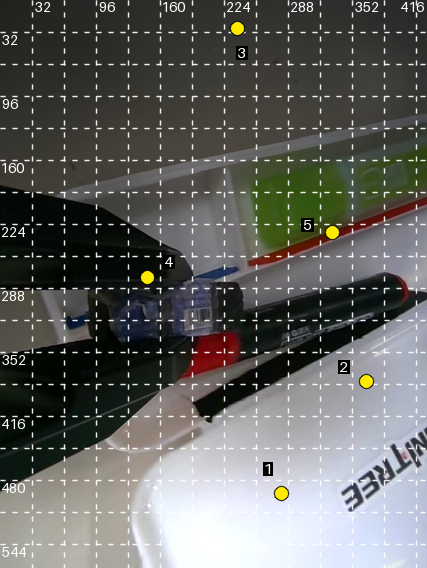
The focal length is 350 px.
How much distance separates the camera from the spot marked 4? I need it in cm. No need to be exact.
7

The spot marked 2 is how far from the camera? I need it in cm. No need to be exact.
14

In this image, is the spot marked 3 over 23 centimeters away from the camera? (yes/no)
no

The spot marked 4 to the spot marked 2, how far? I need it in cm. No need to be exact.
11

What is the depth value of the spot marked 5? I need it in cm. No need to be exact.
14

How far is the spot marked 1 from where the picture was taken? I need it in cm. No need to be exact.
11

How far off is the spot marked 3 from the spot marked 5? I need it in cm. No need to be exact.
9

